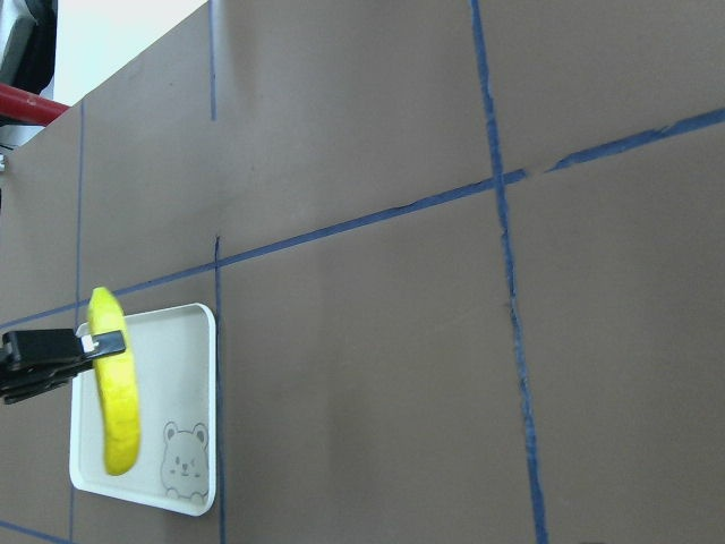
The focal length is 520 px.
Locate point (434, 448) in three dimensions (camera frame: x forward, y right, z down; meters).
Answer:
(0.477, 0.064, 0.162)

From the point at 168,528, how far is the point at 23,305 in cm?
65.6

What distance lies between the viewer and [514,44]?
1.541ft

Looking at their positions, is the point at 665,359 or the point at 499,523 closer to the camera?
the point at 665,359

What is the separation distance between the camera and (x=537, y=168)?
44.5 cm

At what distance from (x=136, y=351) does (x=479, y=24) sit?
657 millimetres

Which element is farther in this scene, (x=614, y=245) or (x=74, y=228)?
(x=74, y=228)

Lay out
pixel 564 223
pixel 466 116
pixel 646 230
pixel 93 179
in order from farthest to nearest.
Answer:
pixel 93 179
pixel 466 116
pixel 564 223
pixel 646 230

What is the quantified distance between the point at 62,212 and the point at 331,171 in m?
0.70

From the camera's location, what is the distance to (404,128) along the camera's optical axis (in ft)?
1.75

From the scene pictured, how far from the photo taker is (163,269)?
78.1cm

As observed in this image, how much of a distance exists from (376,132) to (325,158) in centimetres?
7.3

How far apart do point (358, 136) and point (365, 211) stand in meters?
0.09

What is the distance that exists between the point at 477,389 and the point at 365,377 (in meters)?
0.12

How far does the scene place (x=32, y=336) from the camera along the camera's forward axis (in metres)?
0.43

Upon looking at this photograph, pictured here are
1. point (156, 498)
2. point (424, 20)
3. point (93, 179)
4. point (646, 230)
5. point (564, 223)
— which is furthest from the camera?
point (93, 179)

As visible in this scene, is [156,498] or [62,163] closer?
[156,498]

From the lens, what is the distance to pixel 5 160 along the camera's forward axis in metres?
1.25

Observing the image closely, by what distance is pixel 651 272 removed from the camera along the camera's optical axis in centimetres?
38.4

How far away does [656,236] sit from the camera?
385 mm

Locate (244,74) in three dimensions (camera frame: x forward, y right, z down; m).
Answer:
(0.708, -0.162, -0.265)

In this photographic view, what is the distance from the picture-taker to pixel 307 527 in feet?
1.84

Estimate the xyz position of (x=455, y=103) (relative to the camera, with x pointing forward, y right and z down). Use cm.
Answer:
(50.1, 8.8, -15.9)
